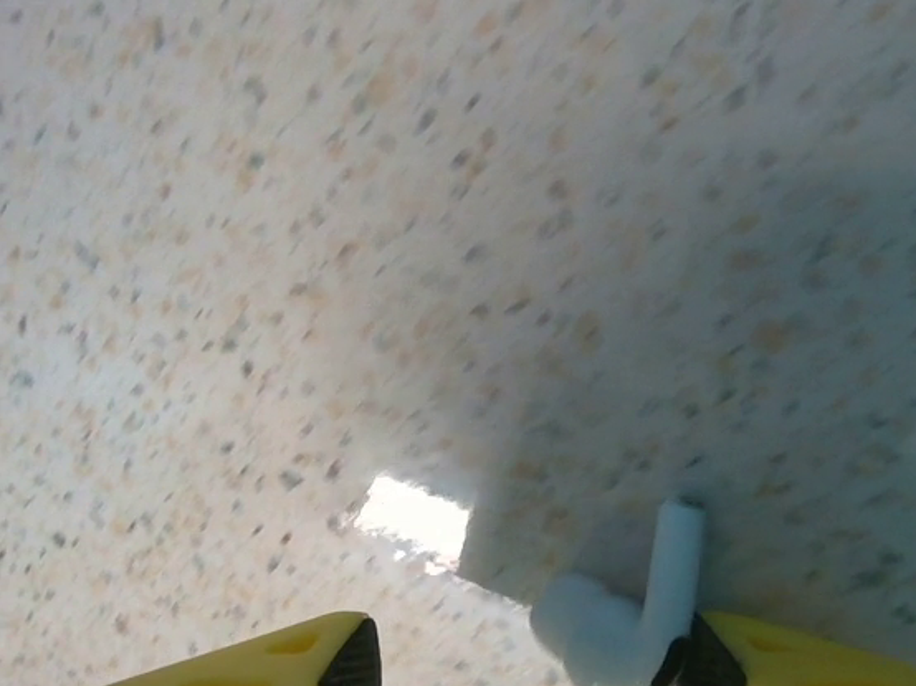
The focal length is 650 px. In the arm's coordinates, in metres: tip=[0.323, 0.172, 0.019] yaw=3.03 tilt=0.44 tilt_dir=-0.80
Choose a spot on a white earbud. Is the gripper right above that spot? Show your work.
White earbud: at (624, 637)
Where the gripper would land: (542, 621)
Offset right in the picture ≈ 0.014 m
Offset up in the picture ≈ 0.003 m
Picture right, in the arm's axes = (cos(yaw), sin(yaw)) = (cos(3.03), sin(3.03)) = (-0.994, 0.111)
Picture up, in the arm's axes = (-sin(yaw), cos(yaw)) = (-0.111, -0.994)
Move = offset right × picture right + offset up × picture up = 0.014 × (-0.994, 0.111) + 0.003 × (-0.111, -0.994) = (-0.014, -0.001) m
New position = tip + move = (0.323, 0.172) + (-0.014, -0.001) = (0.309, 0.171) m
Distance to move = √((-0.014)² + (-0.001)²) = 0.014 m
Lined up (within 0.02 m)? 0.014 < 0.02, so yes
